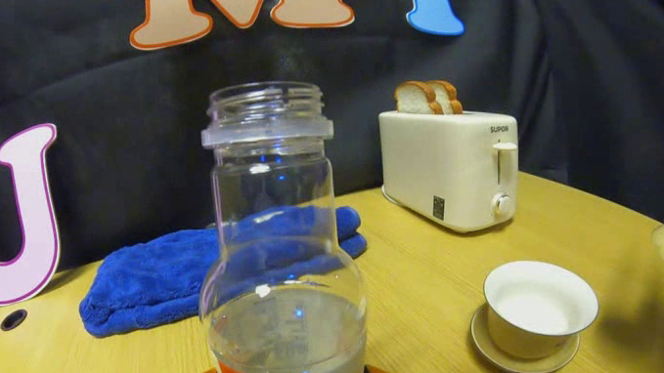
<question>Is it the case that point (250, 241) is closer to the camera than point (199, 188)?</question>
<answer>Yes</answer>
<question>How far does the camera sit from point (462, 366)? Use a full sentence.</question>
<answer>The range from the camera to point (462, 366) is 0.164m.</answer>
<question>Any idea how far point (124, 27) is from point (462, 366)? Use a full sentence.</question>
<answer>Point (462, 366) lies at a distance from point (124, 27) of about 0.575m.</answer>
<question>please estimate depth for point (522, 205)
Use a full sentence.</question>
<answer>The camera sees point (522, 205) at a depth of 0.461m.</answer>
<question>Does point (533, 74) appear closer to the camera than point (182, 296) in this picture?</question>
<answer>No</answer>
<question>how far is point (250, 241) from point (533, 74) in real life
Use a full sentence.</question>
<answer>The distance from point (533, 74) to point (250, 241) is 0.884m.</answer>
